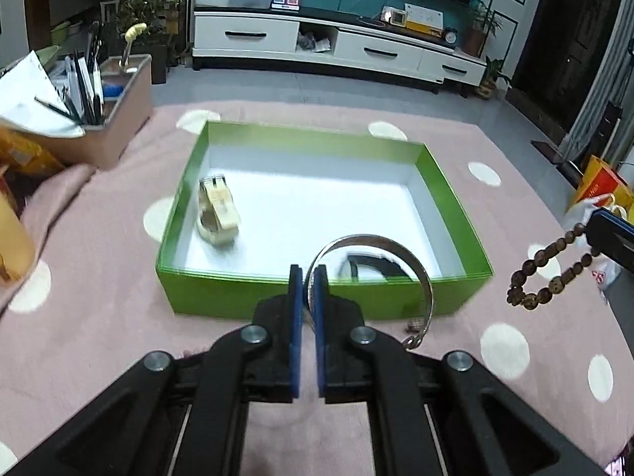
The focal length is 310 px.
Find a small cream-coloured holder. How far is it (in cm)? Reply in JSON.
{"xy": [217, 212], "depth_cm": 26.2}
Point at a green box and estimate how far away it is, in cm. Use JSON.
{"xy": [225, 294], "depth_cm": 21.4}
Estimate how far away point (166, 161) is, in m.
0.387
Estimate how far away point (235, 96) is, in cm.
150.6
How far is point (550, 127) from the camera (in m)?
2.007
